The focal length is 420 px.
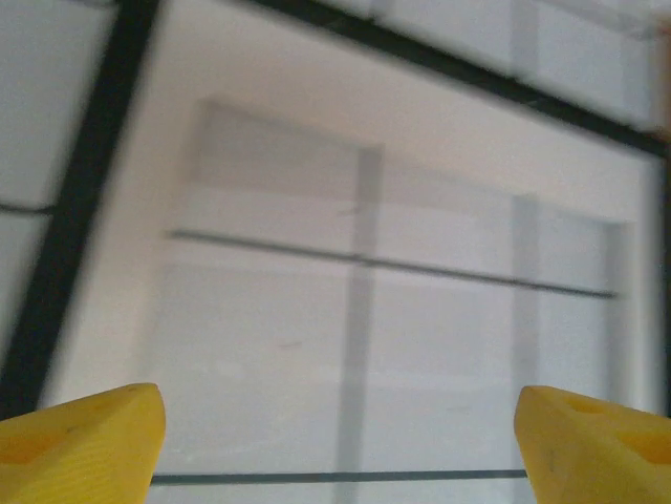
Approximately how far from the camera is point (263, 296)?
0.186 m

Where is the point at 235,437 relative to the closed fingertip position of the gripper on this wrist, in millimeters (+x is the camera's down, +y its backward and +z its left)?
(42, -80, 43)

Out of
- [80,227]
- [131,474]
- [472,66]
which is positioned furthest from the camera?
[472,66]

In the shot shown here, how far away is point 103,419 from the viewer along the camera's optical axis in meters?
0.073

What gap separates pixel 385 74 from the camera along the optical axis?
8.79 inches

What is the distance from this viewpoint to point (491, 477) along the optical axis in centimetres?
20.7

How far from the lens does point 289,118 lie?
20.3 centimetres

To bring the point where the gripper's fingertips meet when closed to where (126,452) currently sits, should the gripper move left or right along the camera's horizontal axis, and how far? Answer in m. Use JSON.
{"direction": "left", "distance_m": 0.041}

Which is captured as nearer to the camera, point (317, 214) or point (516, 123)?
point (317, 214)

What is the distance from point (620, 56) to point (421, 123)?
175mm

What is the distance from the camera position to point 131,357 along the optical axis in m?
0.166

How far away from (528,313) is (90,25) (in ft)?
0.845

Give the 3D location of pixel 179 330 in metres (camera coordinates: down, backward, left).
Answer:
(0.032, -0.173, 0.064)

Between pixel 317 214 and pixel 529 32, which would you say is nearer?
pixel 317 214

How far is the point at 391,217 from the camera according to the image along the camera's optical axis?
0.212 meters

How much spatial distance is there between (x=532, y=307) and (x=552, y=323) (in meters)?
0.016

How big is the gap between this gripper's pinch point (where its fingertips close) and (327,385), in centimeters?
9.8

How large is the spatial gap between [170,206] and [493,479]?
0.204 meters

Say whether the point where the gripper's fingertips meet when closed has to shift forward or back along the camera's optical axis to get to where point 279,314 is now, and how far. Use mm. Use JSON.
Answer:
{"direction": "forward", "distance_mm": 93}

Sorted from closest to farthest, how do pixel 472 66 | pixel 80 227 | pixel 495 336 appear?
pixel 80 227, pixel 495 336, pixel 472 66

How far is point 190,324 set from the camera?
0.572 feet

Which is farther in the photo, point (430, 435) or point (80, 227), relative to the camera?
point (430, 435)

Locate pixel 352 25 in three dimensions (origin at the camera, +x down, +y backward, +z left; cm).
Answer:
(-12.1, -21.9, -1.0)

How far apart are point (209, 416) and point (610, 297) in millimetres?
237

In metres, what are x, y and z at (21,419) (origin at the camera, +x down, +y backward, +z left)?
(0.029, -0.073, 0.056)

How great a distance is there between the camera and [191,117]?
7.39 inches

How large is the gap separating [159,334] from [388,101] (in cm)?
16.1
